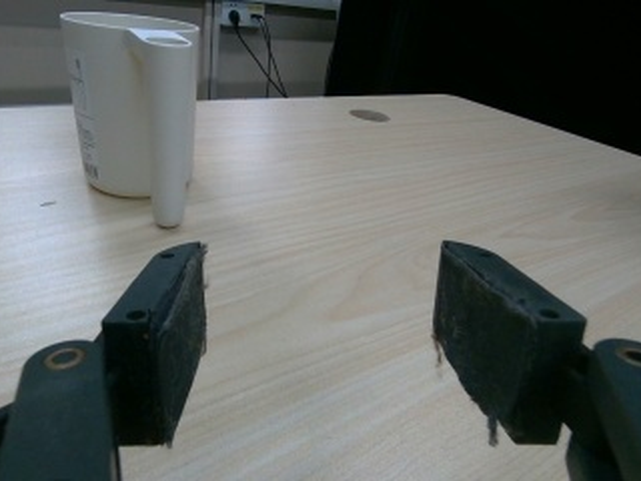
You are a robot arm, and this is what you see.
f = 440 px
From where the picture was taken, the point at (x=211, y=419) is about 144 millimetres away.
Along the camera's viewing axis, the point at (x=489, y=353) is 82 millimetres out.
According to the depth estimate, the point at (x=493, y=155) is 463 millimetres from the camera.
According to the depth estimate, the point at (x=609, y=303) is 250 millimetres from the camera.
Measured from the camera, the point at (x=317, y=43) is 1833 millimetres away.
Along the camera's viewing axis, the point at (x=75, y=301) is 179 millimetres out.
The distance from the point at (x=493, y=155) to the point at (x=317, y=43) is 1571 millimetres.
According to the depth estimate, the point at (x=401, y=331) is 200 millimetres from the camera.
